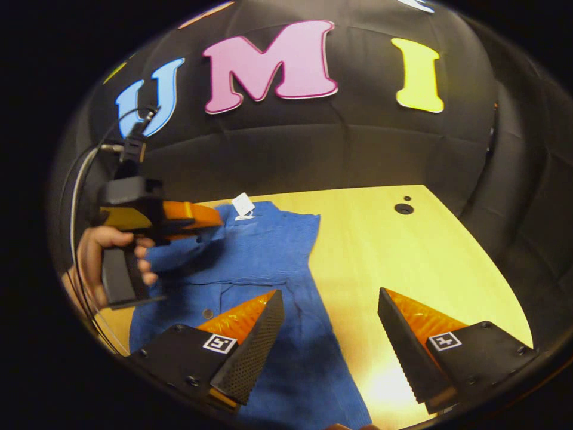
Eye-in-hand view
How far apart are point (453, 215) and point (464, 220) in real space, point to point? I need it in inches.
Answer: 15.9 in
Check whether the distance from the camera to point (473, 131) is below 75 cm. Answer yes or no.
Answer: yes
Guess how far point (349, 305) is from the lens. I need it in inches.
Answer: 9.6 in
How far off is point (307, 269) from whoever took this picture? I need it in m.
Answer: 0.312 m
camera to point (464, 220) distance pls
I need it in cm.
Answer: 57.5 cm
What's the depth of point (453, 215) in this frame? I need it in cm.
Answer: 36.1 cm
